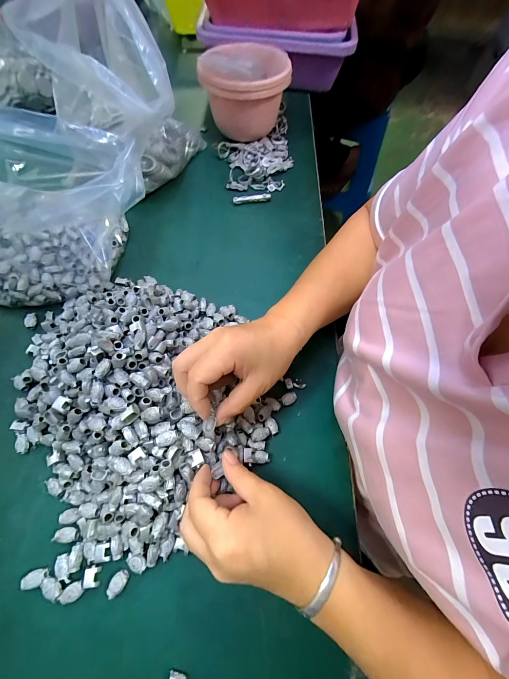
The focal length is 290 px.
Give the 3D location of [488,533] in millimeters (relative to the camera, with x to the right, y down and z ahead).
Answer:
(113, 93, 141)

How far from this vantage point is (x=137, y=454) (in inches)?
10.47

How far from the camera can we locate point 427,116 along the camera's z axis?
1.55m

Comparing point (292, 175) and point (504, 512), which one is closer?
point (504, 512)

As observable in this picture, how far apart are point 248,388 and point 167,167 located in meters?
0.39

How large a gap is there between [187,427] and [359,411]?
0.15m

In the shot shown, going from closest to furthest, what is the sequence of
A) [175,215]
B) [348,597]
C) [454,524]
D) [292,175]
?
[454,524], [348,597], [175,215], [292,175]

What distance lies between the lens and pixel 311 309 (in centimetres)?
28.7

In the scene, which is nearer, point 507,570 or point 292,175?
point 507,570

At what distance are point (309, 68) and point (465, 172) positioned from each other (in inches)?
20.20

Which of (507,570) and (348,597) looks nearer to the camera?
(507,570)

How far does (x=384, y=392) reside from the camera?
0.23 metres

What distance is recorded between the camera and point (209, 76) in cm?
41.8

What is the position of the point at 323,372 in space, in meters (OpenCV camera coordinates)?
(0.082, 0.039, 0.344)

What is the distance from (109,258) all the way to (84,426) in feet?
0.75

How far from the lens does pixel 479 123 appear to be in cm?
17.9

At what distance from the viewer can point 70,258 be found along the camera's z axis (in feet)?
1.24

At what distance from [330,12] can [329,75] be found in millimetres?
87

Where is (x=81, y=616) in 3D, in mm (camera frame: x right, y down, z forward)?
(-146, 233, 247)

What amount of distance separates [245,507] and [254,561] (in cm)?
3.4

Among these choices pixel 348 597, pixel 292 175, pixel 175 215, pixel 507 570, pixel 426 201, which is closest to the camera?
pixel 507 570

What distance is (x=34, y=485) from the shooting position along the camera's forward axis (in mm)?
291

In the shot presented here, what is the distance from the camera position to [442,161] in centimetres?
20.3
